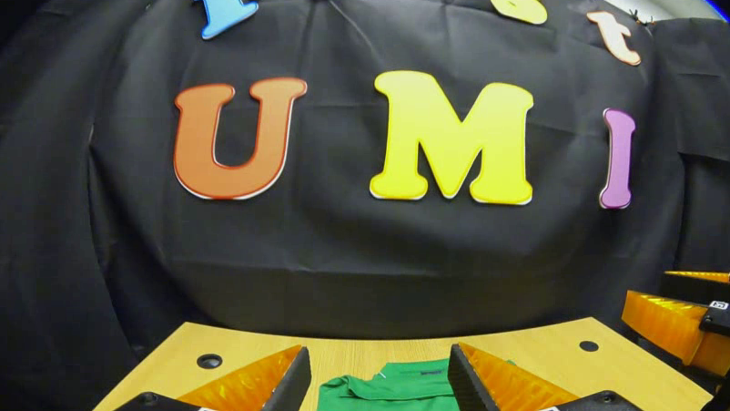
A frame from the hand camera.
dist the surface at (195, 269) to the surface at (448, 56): 0.745 m
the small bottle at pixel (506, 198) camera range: no small bottle visible
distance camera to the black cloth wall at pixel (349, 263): 0.542 m
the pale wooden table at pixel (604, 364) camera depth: 0.349 m
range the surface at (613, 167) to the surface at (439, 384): 0.659 m
